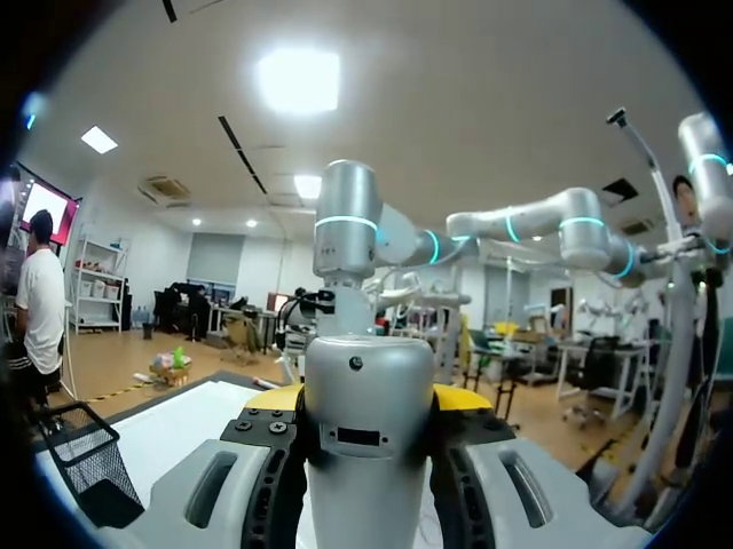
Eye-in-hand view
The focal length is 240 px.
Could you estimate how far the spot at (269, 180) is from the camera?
Estimated at 293.0 cm.
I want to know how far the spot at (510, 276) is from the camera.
Roughly 422.7 cm from the viewpoint.
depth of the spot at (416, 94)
Depth: 145.8 cm.
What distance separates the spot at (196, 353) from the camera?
The camera is 296.9 cm from the spot at (196, 353).
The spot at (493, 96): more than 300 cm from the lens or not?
No
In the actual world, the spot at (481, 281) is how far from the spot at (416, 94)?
roughly 381.4 cm
